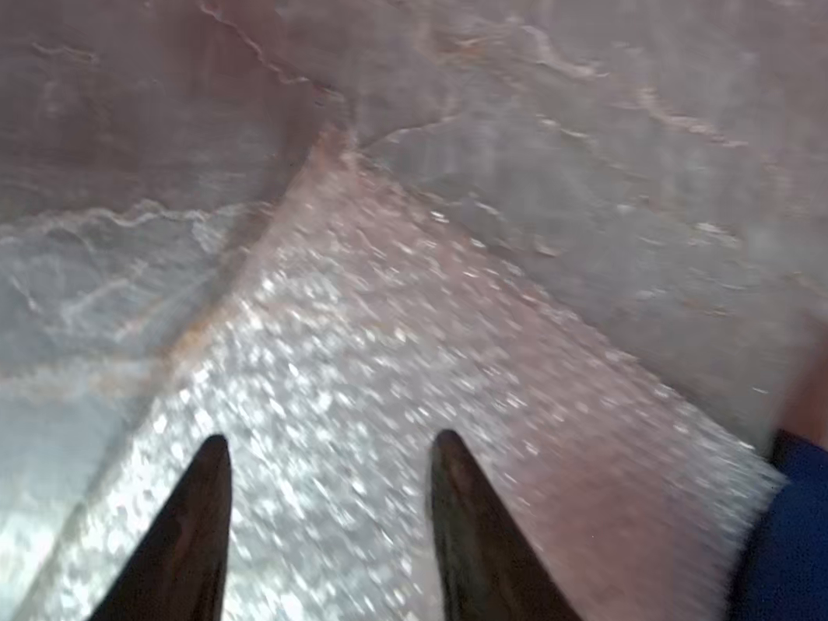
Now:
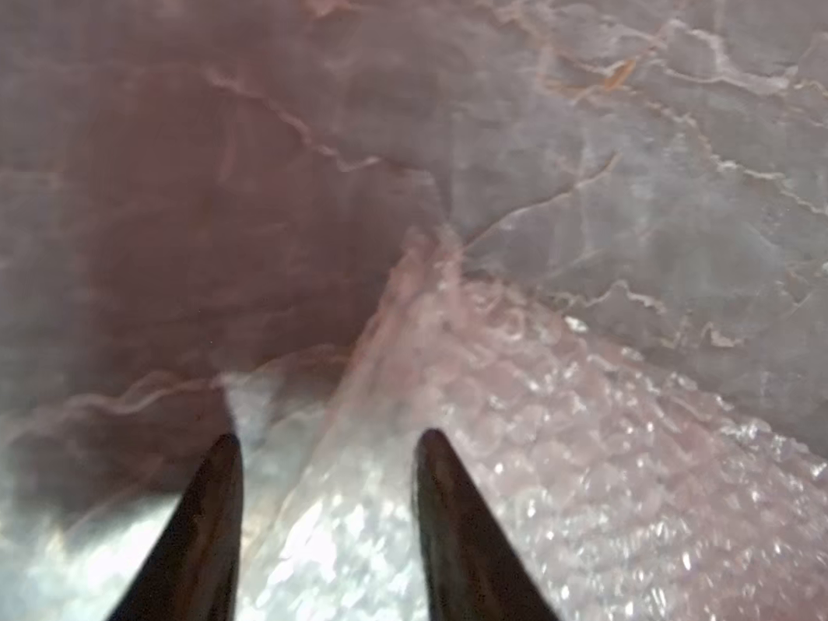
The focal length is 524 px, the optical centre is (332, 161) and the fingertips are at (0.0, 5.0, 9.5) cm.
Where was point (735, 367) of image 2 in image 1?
[554, 270]
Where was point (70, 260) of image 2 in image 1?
[99, 113]
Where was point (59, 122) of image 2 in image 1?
[101, 21]
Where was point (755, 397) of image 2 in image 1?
[569, 296]
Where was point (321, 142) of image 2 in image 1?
[270, 61]
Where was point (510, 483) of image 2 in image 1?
[386, 315]
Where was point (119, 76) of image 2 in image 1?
out of view
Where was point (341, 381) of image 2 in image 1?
[271, 224]
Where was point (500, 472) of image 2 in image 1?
[379, 304]
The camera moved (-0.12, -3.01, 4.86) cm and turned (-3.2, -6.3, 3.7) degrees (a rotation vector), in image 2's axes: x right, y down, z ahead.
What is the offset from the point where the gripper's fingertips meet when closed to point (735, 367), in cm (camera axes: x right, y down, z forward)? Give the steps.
In image 1: (554, 270)
Lens distortion: small
Without the rotation = (554, 270) rotated by (3.2, 6.3, -3.7) degrees = (629, 228)
Disparity in y = 228 - 367 = -139 px
Pixels from centre = 228 - 161 = 67 px
Depth = (focal length * move down - pixels from centre * move ahead) / disparity = (524 * (-3.01) - 67 * 4.86) / (-139) = (-1577.24 - 325.62) / (-139) = -1902.86 / (-139) = 13.7 cm
Right of the camera ≈ 10.6 cm
Down from the camera ≈ 5.1 cm
From the fingertips = (right, down, depth) - fingertips = (10.6, 5.1, 13.7) - (0.0, 5.0, 9.5) = (10.6, 0.1, 4.2) cm
Between the fingers? no
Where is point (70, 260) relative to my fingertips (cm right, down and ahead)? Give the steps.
In image 1: (99, 113)
Lens distortion: small
Without the rotation = (99, 113) rotated by (3.2, 6.3, -3.7) degrees = (161, 99)
Disparity in y = 99 - 260 = -161 px
Pixels from centre = 99 - 161 = -62 px
Depth = (focal length * move down - pixels from centre * move ahead) / disparity = (524 * (-3.01) - (-62) * 4.86) / (-161) = (-1577.24 - (-301.32)) / (-161) = -1275.92 / (-161) = 7.9 cm
Right of the camera = (x - centre x) * depth / focal length = (70 - 332) * 7.9 / 524 = -4.0 cm
Down from the camera = (y - centre y) * depth / focal length = (260 - 161) * 7.9 / 524 = 1.5 cm
From the fingertips = (right, down, depth) - fingertips = (-4.0, 1.5, 7.9) - (0.0, 5.0, 9.5) = (-4.0, -3.5, -1.6) cm
Between the fingers? no
